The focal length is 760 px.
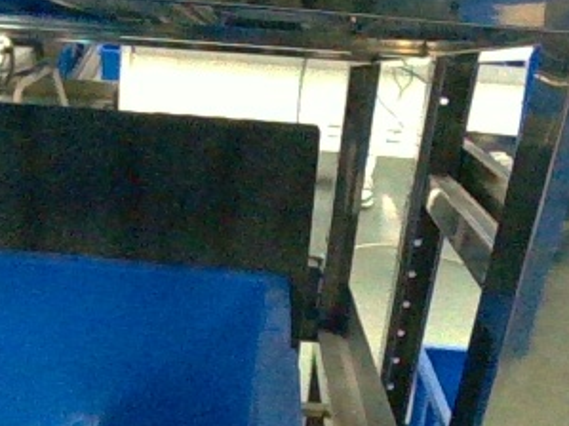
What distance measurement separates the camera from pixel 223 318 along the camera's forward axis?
1.776 ft

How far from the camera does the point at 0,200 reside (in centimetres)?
53.8

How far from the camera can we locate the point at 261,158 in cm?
53.4

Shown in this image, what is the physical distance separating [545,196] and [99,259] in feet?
1.21

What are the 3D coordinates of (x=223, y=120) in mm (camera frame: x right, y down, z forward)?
(-42, -62, 530)

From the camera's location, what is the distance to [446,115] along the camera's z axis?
0.94 meters

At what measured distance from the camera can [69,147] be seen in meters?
0.53

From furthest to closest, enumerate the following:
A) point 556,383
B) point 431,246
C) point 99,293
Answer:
point 431,246
point 99,293
point 556,383

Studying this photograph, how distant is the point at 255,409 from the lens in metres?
0.39

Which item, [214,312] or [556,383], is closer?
[556,383]

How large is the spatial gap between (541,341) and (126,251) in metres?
0.35

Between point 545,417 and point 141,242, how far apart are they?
33.6 cm

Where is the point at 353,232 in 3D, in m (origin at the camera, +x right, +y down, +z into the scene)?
(0.087, 0.027, 0.992)

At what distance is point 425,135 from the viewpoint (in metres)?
0.92

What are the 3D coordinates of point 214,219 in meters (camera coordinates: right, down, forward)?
(-0.050, 0.005, 0.542)

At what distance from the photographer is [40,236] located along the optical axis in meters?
0.54

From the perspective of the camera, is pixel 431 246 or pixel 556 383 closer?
pixel 556 383

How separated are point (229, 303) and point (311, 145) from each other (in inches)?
4.86

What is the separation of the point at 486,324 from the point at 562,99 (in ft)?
0.30

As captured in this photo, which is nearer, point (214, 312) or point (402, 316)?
point (214, 312)

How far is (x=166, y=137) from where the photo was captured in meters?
0.53

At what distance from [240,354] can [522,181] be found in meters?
0.33

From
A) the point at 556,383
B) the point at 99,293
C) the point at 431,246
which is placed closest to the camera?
the point at 556,383
